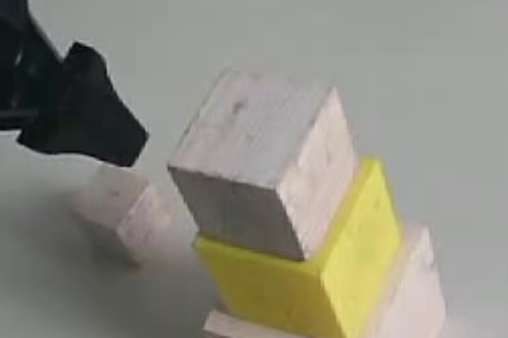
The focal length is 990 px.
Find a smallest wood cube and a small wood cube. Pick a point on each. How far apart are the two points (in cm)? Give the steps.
Smallest wood cube: at (121, 210), depth ≈ 58.5 cm
Small wood cube: at (265, 159), depth ≈ 35.9 cm
Gap across the image ≈ 5.8 cm
Depth gap = 58.5 - 35.9 = 22.6 cm
Distance = sqrt(gap across the image^2 + depth gap^2) = sqrt(5.8^2 + 22.6^2) = 23.3 cm
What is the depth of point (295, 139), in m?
0.36
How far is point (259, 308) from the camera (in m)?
0.44
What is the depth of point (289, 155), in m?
0.36
